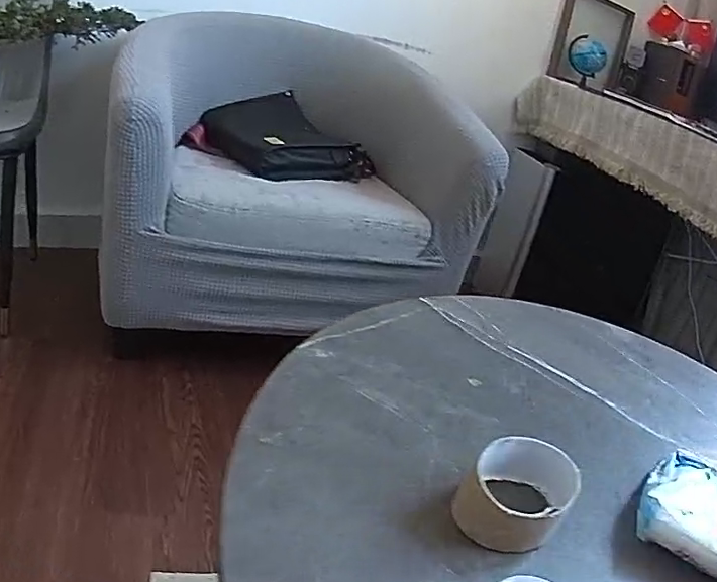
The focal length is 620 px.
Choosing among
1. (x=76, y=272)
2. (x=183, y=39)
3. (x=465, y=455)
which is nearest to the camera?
(x=465, y=455)

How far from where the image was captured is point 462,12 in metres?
1.59

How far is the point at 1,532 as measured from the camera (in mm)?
720

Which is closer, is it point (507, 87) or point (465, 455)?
point (465, 455)

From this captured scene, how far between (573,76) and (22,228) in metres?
1.59

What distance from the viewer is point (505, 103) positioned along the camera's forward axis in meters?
1.74

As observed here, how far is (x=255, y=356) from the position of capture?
1282mm

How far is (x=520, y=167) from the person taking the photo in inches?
66.44

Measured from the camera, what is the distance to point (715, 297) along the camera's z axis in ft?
5.09

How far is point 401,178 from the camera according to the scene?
1279mm

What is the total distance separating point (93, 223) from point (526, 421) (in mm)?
1509

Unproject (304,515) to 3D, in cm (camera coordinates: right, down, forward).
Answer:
(-1.9, 8.1, 21.3)

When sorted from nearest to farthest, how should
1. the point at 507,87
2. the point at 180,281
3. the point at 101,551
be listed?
the point at 101,551
the point at 180,281
the point at 507,87

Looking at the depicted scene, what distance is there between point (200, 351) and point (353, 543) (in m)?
1.09

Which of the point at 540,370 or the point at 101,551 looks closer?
the point at 540,370

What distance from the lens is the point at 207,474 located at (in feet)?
3.06

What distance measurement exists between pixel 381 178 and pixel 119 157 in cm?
59.2

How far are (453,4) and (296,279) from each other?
0.99m

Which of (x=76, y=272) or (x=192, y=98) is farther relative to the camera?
(x=76, y=272)

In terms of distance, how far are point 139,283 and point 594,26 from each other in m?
1.48

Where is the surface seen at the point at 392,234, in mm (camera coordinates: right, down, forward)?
(62, -104, 1133)

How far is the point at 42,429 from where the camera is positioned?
0.94m

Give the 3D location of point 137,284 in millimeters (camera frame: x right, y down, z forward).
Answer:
(-378, -21, 1032)
